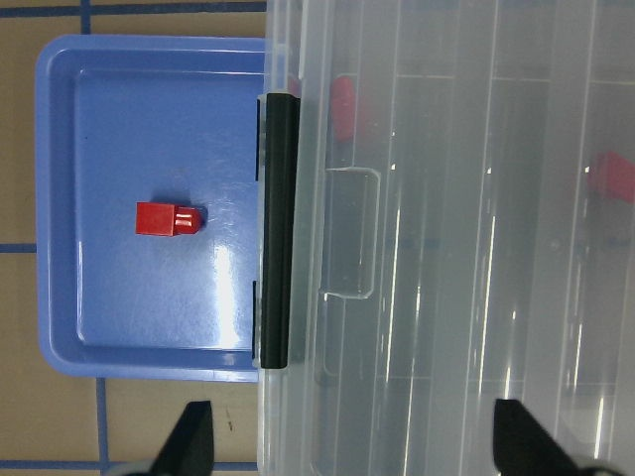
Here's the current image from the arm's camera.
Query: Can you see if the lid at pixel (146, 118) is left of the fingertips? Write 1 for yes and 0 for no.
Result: 1
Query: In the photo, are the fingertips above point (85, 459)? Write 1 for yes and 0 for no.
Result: 1.
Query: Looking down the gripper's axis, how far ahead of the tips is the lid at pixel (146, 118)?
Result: 0.318 metres more.
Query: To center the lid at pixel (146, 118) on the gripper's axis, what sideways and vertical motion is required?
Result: It's 0.187 metres left and 0.147 metres up.
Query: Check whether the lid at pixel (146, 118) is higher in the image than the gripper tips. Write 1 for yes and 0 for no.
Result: 1.
